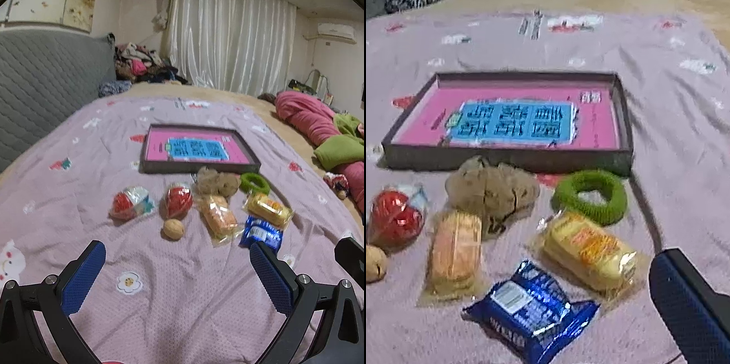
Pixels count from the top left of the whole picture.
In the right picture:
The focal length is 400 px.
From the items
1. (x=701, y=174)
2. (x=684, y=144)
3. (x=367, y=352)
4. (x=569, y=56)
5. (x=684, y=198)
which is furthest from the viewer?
(x=569, y=56)

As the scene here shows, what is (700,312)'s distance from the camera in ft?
0.294

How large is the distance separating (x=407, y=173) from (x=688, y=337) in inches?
16.35

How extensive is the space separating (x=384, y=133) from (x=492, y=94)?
18.5 centimetres

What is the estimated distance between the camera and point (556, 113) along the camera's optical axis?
56.8cm

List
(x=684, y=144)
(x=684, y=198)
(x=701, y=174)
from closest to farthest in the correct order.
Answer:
(x=684, y=198) → (x=701, y=174) → (x=684, y=144)

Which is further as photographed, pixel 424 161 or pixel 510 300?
pixel 424 161

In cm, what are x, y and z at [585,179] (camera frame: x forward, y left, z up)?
(41.9, -3.9, 0.3)

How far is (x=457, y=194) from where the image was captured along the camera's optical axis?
1.192ft

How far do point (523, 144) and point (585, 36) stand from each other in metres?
0.450

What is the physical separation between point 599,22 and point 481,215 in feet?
2.429

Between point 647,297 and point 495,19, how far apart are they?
87.9 centimetres

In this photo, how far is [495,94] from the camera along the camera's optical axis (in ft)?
2.037

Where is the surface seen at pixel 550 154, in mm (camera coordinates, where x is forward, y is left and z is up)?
(444, -3, 30)

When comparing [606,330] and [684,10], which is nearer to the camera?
[606,330]

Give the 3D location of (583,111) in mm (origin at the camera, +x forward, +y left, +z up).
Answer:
(570, -52, 101)

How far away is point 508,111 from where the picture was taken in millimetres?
573

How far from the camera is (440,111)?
0.579 m

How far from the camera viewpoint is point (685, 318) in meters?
0.097

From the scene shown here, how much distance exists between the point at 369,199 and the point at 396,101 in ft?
0.857

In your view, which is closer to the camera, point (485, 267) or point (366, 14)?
point (485, 267)

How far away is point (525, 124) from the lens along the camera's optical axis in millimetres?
542

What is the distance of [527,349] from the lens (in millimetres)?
248
